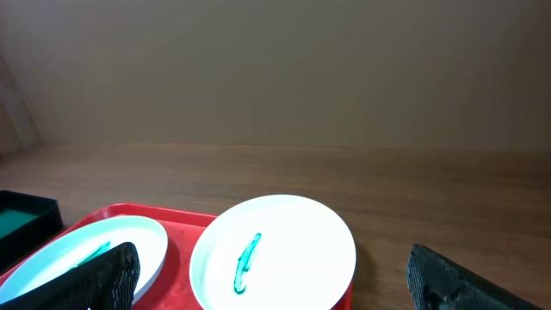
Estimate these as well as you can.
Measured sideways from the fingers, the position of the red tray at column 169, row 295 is 115 mm left.
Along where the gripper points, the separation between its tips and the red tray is 140 mm.
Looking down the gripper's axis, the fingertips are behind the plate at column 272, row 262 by 170 mm.
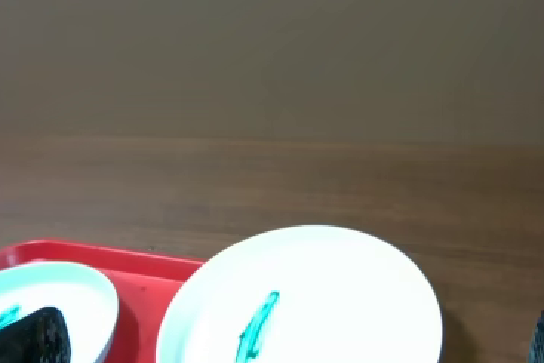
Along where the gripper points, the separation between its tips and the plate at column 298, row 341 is 170 mm.
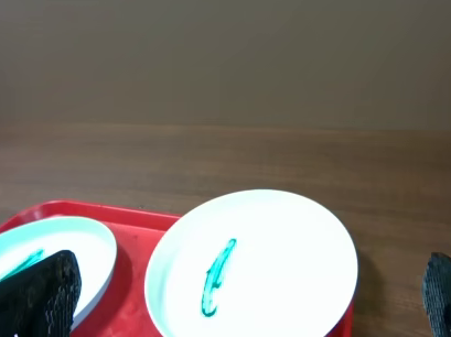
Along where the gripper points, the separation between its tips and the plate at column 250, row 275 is 170 mm.
